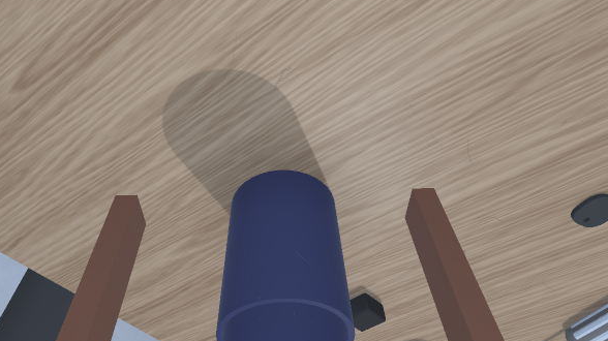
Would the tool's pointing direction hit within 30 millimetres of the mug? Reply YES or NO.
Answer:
NO.
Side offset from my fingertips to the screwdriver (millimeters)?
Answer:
right 264
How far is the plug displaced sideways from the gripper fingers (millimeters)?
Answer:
right 73
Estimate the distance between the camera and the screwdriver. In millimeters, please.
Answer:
355
